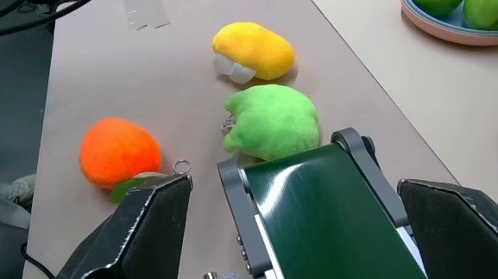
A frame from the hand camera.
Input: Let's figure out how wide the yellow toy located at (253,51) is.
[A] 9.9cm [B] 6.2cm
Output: B
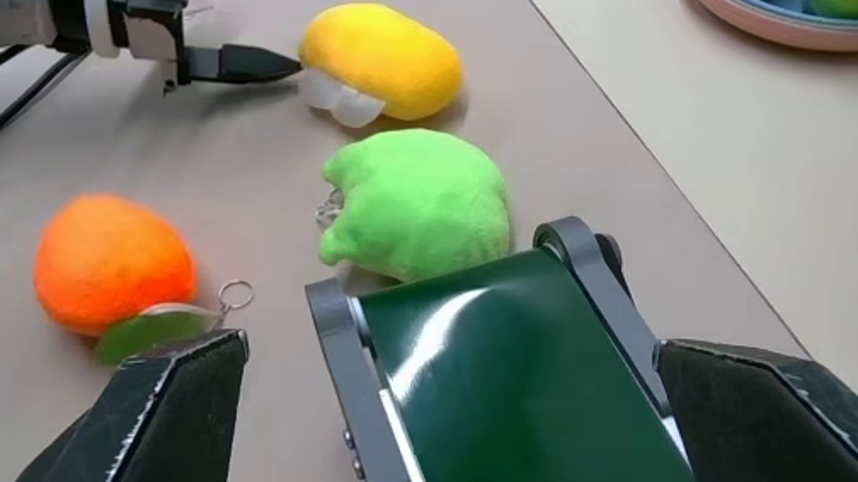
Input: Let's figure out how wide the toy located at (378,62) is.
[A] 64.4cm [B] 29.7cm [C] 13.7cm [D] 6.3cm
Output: D
